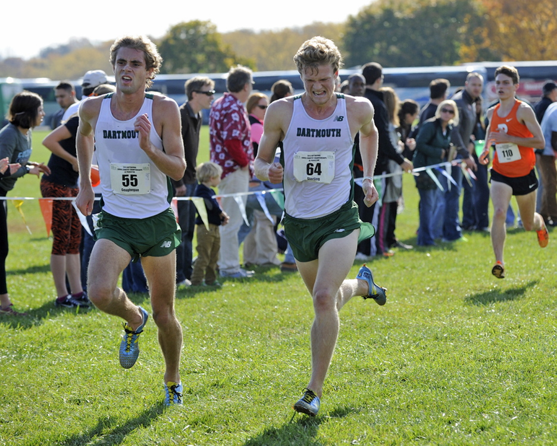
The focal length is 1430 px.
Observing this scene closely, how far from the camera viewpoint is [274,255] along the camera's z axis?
19.3 m

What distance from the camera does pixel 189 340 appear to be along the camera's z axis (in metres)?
11.8

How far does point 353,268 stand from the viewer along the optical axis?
18.0 meters

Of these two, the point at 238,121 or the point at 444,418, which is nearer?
the point at 444,418

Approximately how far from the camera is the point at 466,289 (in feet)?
47.9

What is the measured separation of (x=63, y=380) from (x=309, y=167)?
8.66ft

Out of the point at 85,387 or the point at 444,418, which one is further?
the point at 85,387

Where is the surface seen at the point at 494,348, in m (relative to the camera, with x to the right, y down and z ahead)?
(1.52, 0.88, 10.12)

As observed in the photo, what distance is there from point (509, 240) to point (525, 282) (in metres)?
6.44

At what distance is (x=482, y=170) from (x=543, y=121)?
1.71 m

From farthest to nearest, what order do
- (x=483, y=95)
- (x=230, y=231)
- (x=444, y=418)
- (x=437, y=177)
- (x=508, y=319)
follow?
(x=483, y=95)
(x=437, y=177)
(x=230, y=231)
(x=508, y=319)
(x=444, y=418)

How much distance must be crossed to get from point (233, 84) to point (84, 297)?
343 centimetres

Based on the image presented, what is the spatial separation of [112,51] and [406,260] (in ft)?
35.3

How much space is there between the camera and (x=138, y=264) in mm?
16062

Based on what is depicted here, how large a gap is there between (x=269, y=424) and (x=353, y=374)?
1.78 m

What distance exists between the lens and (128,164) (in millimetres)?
8578

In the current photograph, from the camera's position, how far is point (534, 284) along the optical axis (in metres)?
14.3

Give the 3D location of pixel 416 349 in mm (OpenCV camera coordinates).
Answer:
(1015, 925, 10500)

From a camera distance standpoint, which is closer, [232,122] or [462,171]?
[232,122]

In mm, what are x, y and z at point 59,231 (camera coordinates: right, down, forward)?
(-2220, 91, 14531)

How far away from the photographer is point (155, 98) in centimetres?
864

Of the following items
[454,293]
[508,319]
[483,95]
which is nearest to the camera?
[508,319]

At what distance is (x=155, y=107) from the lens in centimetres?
854
